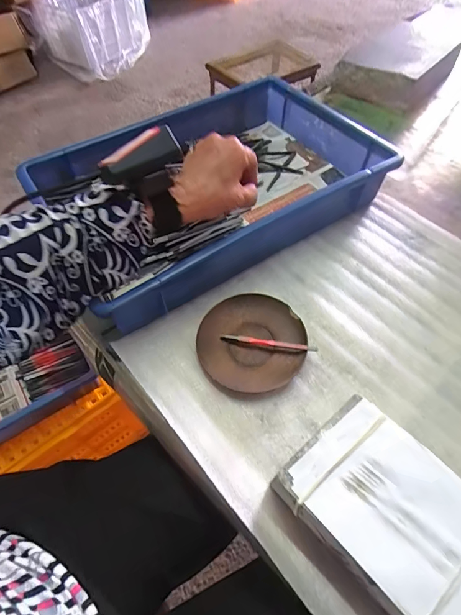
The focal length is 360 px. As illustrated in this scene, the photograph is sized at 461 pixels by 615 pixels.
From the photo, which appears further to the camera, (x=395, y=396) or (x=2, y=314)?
(x=395, y=396)

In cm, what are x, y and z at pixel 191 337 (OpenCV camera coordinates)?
(-4.2, 3.2, 39.1)

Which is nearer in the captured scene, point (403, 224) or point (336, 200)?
point (336, 200)

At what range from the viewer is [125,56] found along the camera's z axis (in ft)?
6.804

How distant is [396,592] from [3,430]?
0.593 meters

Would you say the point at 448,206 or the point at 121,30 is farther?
the point at 121,30

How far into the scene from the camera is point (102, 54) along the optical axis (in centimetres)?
198.7

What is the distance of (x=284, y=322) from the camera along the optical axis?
40.4 cm

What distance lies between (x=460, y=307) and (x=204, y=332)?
297 mm

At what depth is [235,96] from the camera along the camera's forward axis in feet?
1.843

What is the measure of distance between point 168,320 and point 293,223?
18.6 centimetres

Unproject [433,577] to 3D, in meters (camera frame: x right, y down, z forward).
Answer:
(0.133, 0.176, 0.236)

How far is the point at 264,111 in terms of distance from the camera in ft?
2.058

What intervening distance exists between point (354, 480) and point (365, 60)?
2.281 feet

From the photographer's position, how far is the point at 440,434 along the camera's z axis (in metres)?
0.343

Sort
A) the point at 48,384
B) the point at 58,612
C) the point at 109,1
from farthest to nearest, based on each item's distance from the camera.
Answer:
the point at 109,1
the point at 48,384
the point at 58,612

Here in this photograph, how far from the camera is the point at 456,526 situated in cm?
25.0

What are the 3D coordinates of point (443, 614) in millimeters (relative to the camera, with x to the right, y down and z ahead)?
(133, 191, 225)

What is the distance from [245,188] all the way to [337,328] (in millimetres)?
184

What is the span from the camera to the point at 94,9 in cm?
171.2

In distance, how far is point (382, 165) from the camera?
1.469 feet

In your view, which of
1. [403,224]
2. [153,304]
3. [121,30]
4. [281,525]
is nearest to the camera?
[281,525]

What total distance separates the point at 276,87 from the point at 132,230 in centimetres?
43.9
